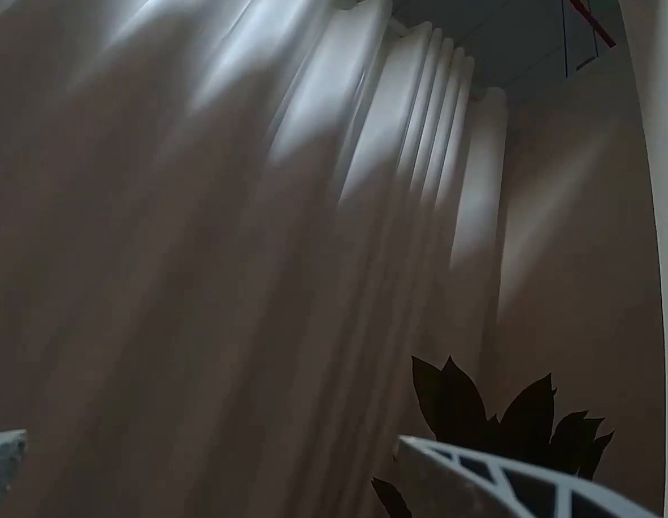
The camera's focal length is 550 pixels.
From the viewpoint of this photo, point [101, 340] is 847 millimetres away.
The camera sees point [217, 309] at a depth of 1026 millimetres.
Seen from the camera, point [447, 269] lies further off than point [254, 149] by about 303 millimetres.
Comparing point [1, 73] and point [532, 36], the more distant object is point [532, 36].
Depth comparison of the curtain located at [124, 197] and point [398, 421]: the farther is point [398, 421].
